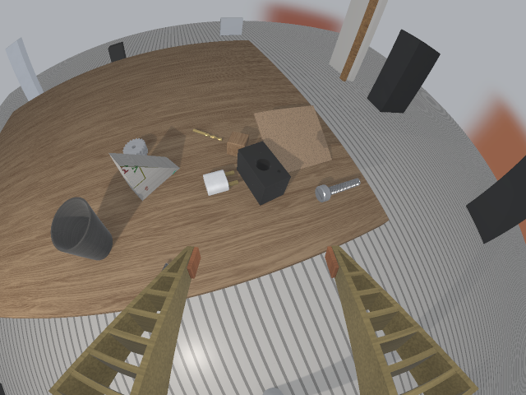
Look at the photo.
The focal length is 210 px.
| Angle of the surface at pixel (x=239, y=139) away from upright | 90° |
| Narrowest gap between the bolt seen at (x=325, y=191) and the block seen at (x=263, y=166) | 0.059 m |
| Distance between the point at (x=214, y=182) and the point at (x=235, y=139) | 0.098 m |
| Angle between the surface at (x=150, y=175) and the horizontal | 90° |
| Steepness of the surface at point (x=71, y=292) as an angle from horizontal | 0° |
